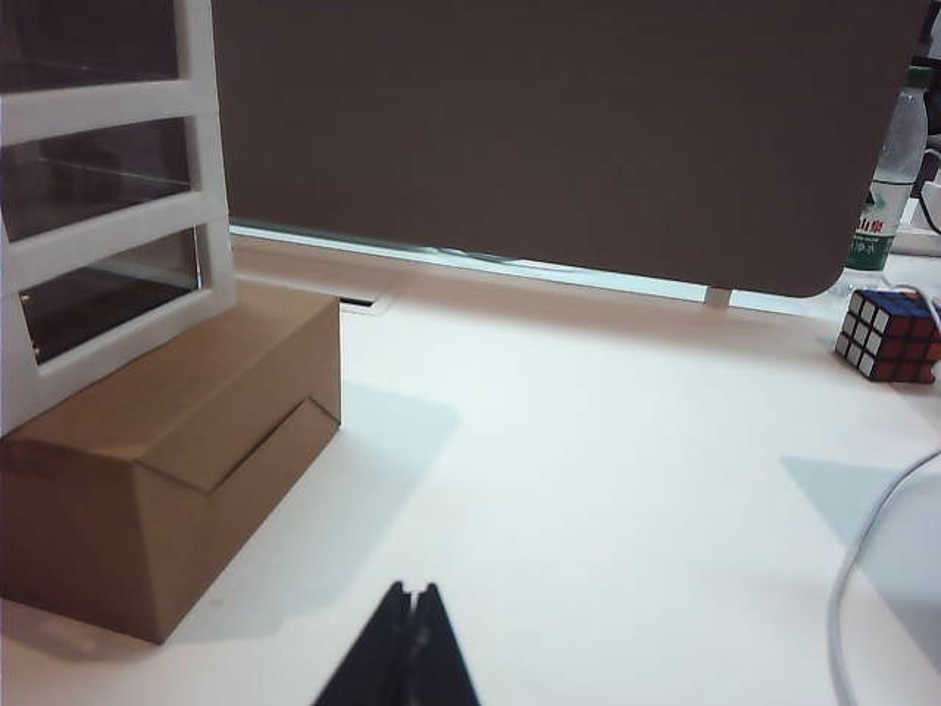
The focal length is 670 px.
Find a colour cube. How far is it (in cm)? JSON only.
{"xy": [890, 339], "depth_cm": 53.3}
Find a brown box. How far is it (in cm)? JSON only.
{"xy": [141, 481], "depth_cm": 24.5}
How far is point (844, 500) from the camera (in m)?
0.403
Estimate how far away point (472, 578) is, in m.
0.322
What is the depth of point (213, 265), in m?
0.341
